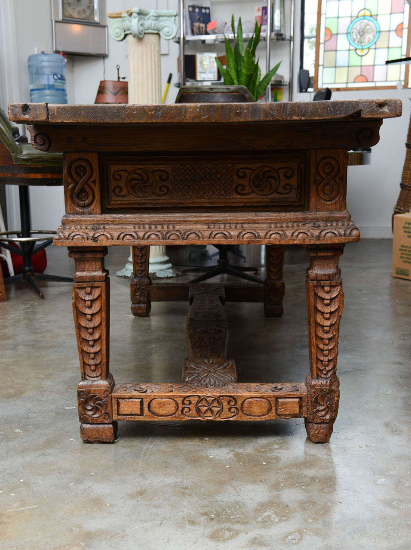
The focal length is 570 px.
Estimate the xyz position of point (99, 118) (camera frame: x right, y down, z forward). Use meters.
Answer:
(-0.25, -0.37, 1.38)

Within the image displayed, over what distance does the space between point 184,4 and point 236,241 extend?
4752 mm

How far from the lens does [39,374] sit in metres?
2.24

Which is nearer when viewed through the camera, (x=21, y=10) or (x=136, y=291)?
(x=136, y=291)

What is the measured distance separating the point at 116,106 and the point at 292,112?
1.39 feet

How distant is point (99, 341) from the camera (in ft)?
5.43

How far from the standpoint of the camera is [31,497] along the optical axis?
4.54 ft

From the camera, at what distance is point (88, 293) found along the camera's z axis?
1617 millimetres

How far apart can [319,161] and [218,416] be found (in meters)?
0.76

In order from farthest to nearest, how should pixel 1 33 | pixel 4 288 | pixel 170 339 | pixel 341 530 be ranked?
pixel 1 33
pixel 4 288
pixel 170 339
pixel 341 530

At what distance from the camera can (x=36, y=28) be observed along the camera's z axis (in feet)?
17.5

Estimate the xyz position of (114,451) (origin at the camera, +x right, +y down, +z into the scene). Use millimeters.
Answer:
(-258, 499, 1629)

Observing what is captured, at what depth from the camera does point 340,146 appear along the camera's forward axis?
151cm

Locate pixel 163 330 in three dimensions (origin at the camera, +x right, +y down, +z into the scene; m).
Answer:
(-0.21, 0.28, 2.85)

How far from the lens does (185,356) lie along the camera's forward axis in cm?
245

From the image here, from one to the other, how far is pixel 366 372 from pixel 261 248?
3.25 metres

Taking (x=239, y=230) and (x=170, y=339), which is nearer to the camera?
(x=239, y=230)

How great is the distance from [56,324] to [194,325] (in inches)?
40.9

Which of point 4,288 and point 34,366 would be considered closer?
point 34,366

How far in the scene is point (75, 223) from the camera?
154 centimetres

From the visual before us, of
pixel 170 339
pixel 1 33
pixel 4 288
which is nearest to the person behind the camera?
pixel 170 339

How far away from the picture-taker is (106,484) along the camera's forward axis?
1.44m

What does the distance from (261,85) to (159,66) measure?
82 centimetres
